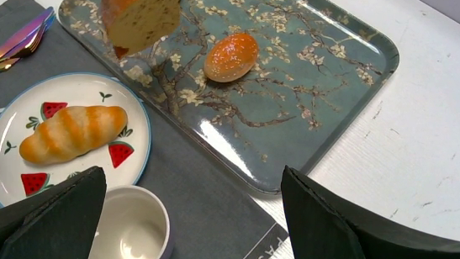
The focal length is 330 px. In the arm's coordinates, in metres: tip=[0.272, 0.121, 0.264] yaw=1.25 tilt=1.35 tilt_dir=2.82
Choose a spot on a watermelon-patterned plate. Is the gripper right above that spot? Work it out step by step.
Watermelon-patterned plate: pixel (85, 92)
Spot straight below the gripper: (200, 251)
Offset right in the image ≈ -0.159 m
Offset up in the image ≈ 0.205 m
Image right, in the arm's axes = (cos(yaw), sin(yaw)) = (cos(1.25), sin(1.25)) = (0.315, 0.949)
Image up, in the arm's axes = (-sin(yaw), cos(yaw)) = (-0.949, 0.315)
Move = offset right × image right + offset up × image up = -0.159 × (0.315, 0.949) + 0.205 × (-0.949, 0.315) = (-0.245, -0.086) m
Target = tip + move = (0.272, 0.121) + (-0.245, -0.086) = (0.027, 0.035) m
Length of the move = √((-0.245)² + (-0.086)²) = 0.260 m
Lined up (within 0.02 m)? 0.260 ≥ 0.02, so no
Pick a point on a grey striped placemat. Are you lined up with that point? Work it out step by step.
Grey striped placemat: pixel (207, 218)
Spot straight below the gripper: (200, 251)
Offset right in the image ≈ 0.008 m
Offset up in the image ≈ 0.037 m
Image right, in the arm's axes = (cos(yaw), sin(yaw)) = (cos(1.25), sin(1.25)) = (0.315, 0.949)
Image up, in the arm's axes = (-sin(yaw), cos(yaw)) = (-0.949, 0.315)
Move = offset right × image right + offset up × image up = 0.008 × (0.315, 0.949) + 0.037 × (-0.949, 0.315) = (-0.033, 0.019) m
Target = tip + move = (0.272, 0.121) + (-0.033, 0.019) = (0.239, 0.140) m
Length of the move = √((-0.033)² + 0.019²) = 0.038 m
Lined up (within 0.02 m)? 0.038 ≥ 0.02, so no
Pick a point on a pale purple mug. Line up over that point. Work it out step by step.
Pale purple mug: pixel (129, 235)
Spot straight below the gripper: (200, 251)
Offset right in the image ≈ -0.079 m
Offset up in the image ≈ 0.017 m
Image right, in the arm's axes = (cos(yaw), sin(yaw)) = (cos(1.25), sin(1.25)) = (0.315, 0.949)
Image up, in the arm's axes = (-sin(yaw), cos(yaw)) = (-0.949, 0.315)
Move = offset right × image right + offset up × image up = -0.079 × (0.315, 0.949) + 0.017 × (-0.949, 0.315) = (-0.041, -0.070) m
Target = tip + move = (0.272, 0.121) + (-0.041, -0.070) = (0.231, 0.051) m
Length of the move = √((-0.041)² + (-0.070)²) = 0.081 m
Already lined up (within 0.02 m)? 0.081 ≥ 0.02, so no
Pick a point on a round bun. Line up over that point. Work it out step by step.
Round bun: pixel (230, 56)
Spot straight below the gripper: (200, 251)
Offset right in the image ≈ 0.037 m
Offset up in the image ≈ 0.232 m
Image right, in the arm's axes = (cos(yaw), sin(yaw)) = (cos(1.25), sin(1.25)) = (0.315, 0.949)
Image up, in the arm's axes = (-sin(yaw), cos(yaw)) = (-0.949, 0.315)
Move = offset right × image right + offset up × image up = 0.037 × (0.315, 0.949) + 0.232 × (-0.949, 0.315) = (-0.209, 0.108) m
Target = tip + move = (0.272, 0.121) + (-0.209, 0.108) = (0.063, 0.229) m
Length of the move = √((-0.209)² + 0.108²) = 0.235 m
Already lined up (within 0.02 m)? 0.235 ≥ 0.02, so no
